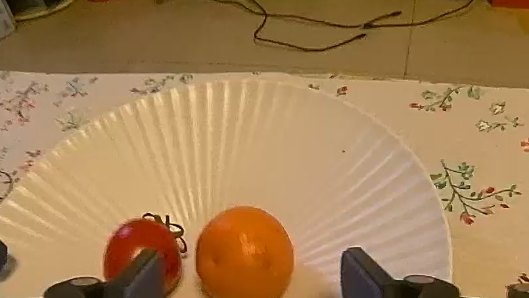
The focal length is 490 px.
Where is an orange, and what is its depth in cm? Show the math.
Position in the image: (246, 260)
Opposite edges: (196, 257), (294, 257)
Size in the image = 294 - 196 = 98 px
Real size ≈ 3.9 cm
Distance = focal length × real size / size in the image = 490 × 3.9 / 98 = 19.5 cm
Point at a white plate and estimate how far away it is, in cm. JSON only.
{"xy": [188, 152], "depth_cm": 25.6}
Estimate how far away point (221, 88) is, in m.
0.262
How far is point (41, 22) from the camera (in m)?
1.347
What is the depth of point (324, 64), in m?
0.907
